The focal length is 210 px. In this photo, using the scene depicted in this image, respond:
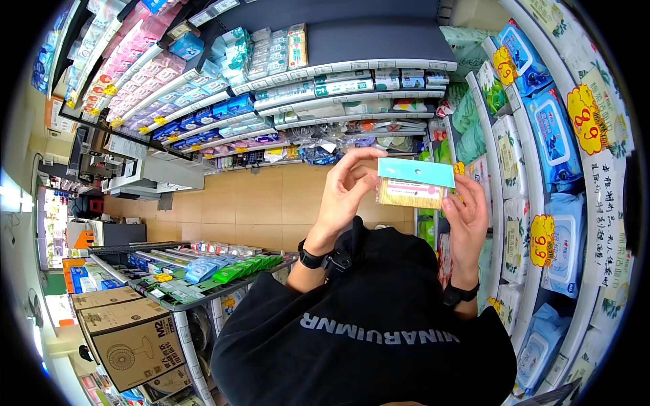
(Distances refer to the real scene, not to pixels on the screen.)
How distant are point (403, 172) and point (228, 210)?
1920 mm

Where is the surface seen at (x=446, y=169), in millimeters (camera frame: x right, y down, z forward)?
(187, -49, 269)

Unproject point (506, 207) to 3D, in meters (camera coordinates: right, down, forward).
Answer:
(0.480, 0.013, 0.382)

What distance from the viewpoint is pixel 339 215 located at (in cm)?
30.0

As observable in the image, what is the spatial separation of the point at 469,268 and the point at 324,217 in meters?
0.26

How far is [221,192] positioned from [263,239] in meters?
0.69

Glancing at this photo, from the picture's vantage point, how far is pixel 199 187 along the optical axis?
2.02m

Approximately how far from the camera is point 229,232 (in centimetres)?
187.9

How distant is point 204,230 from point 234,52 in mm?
1857

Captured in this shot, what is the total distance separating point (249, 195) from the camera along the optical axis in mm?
1828

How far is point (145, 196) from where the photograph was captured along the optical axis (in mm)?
1973

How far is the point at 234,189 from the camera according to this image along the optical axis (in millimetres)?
1909

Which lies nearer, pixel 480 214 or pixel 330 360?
pixel 330 360

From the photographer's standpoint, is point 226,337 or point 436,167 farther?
point 436,167

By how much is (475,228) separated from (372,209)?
4.683 feet

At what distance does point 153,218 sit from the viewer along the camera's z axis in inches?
86.07

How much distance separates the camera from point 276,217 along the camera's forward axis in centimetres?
174.0

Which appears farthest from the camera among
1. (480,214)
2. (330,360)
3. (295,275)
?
(295,275)

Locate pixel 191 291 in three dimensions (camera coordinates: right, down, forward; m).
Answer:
(-0.453, 0.314, 0.584)

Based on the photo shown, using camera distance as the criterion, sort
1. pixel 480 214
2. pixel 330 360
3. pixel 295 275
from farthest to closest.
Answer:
pixel 295 275 → pixel 480 214 → pixel 330 360

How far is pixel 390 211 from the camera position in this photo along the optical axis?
158.3cm

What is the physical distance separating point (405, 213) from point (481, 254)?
1.04 m

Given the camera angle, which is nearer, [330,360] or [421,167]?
[330,360]
